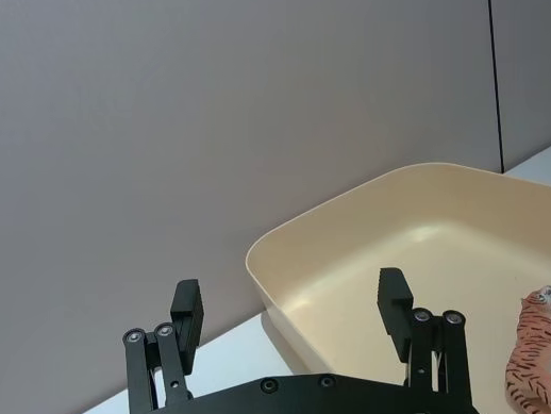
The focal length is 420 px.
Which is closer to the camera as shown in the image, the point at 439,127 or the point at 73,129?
the point at 73,129

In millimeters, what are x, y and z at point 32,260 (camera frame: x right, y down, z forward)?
(-188, 41, 319)

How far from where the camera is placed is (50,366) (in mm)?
346

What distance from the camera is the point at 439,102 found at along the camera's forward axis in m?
0.49

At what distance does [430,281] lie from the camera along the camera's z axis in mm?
405

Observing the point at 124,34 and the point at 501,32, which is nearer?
the point at 124,34

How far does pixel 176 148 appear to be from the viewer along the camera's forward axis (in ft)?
1.16

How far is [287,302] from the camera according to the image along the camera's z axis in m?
0.42

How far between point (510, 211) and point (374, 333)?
0.569 feet

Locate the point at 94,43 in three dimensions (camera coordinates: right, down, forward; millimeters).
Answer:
(-133, -120, 302)

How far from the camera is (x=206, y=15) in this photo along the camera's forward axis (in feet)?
1.10

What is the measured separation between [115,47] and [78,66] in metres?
0.03

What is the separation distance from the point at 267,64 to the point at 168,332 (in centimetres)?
28.2

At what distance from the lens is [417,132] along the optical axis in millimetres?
487

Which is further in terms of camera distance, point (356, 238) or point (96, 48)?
point (356, 238)

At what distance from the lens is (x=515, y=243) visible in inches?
15.81

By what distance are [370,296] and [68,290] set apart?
0.27 m

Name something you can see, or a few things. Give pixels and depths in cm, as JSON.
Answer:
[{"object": "tiger", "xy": [550, 378], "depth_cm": 27.0}]
